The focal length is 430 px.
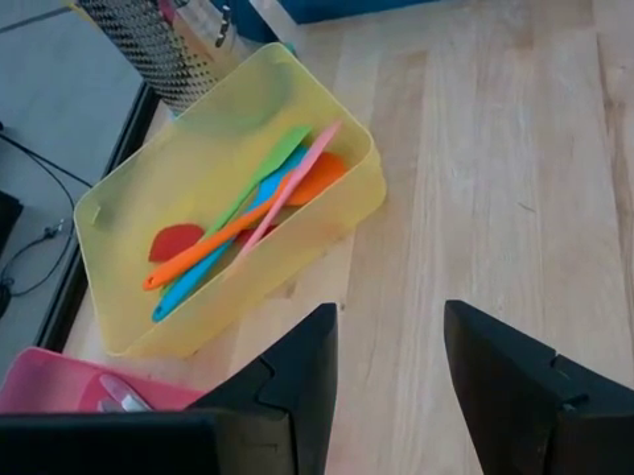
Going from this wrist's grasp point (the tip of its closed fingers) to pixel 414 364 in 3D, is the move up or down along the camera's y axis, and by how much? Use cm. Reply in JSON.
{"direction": "down", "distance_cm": 6.7}

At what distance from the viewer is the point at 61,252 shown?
1927mm

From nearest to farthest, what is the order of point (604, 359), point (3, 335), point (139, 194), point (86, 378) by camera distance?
point (604, 359)
point (86, 378)
point (139, 194)
point (3, 335)

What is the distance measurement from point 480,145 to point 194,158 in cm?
28.0

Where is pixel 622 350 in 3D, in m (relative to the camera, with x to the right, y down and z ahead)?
(0.180, 0.066, 0.237)

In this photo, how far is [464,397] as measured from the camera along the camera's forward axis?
0.295 feet

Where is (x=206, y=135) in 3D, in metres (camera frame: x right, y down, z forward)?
(-0.110, -0.103, 0.441)

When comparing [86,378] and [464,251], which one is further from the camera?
[86,378]

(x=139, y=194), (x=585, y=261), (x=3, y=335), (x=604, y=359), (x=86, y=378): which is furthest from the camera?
(x=3, y=335)

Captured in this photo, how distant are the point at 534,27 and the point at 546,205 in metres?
0.179

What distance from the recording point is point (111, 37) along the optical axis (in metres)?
0.429

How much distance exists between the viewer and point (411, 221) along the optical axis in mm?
334

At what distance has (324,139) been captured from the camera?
0.353 m

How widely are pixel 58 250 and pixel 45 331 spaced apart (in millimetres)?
1730

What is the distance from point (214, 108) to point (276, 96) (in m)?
0.063

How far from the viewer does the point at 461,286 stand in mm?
294

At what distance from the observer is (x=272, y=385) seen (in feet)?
0.214

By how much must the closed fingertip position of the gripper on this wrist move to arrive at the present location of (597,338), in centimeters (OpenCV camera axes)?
(15.2, 4.1, 13.6)

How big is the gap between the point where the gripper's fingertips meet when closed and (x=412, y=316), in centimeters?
20.2

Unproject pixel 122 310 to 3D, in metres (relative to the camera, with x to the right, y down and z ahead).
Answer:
(-0.163, 0.062, 0.369)

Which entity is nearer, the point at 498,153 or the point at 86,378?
the point at 498,153

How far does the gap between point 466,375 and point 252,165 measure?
0.370 metres

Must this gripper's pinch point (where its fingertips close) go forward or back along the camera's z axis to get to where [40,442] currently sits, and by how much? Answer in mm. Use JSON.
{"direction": "back", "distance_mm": 71}

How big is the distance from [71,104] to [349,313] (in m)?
2.628

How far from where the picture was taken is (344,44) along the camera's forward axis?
45.8 cm

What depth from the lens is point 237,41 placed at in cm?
43.0

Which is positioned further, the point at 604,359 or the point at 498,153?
the point at 498,153
